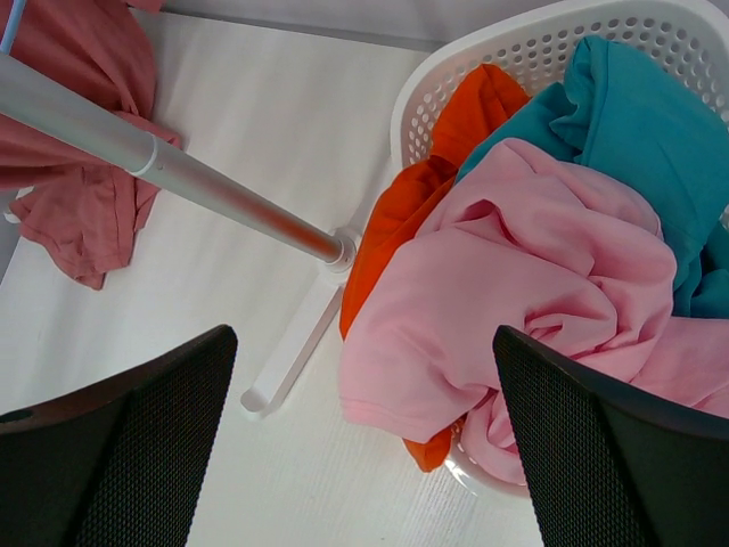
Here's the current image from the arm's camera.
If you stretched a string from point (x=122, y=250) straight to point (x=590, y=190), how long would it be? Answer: 0.548 metres.
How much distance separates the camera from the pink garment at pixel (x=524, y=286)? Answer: 0.244 metres.
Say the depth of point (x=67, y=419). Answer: 0.071 metres.
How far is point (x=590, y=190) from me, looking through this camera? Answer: 0.264 metres.
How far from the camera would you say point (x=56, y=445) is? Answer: 0.065 metres.
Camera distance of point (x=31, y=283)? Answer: 0.646 metres.
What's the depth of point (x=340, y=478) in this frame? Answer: 0.423 metres.
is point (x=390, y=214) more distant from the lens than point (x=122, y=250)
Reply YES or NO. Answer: NO.
